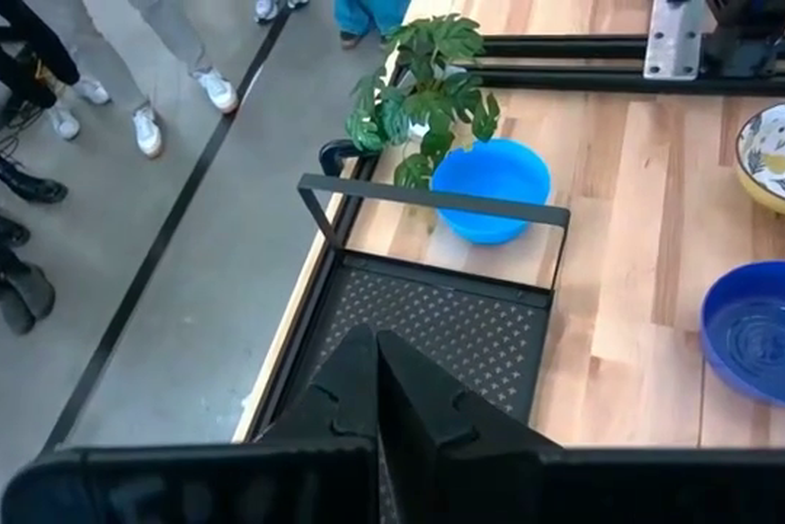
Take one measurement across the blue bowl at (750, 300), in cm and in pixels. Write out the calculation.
True size ~ 10.7 cm
Edges: (749, 265), (749, 395)
Size in pixels = 395 - 265 = 130 px
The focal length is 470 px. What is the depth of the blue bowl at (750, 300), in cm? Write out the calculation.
Depth = focal length * true size / size in pixels = 470 * 10.7 / 130 = 38.7 cm
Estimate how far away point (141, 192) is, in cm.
199.5
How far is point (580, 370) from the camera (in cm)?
42.6
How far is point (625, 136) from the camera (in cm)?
51.6
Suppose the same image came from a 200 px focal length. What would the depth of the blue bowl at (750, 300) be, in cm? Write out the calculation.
Depth = focal length * true size / size in pixels = 200 * 10.7 / 130 = 16.5 cm
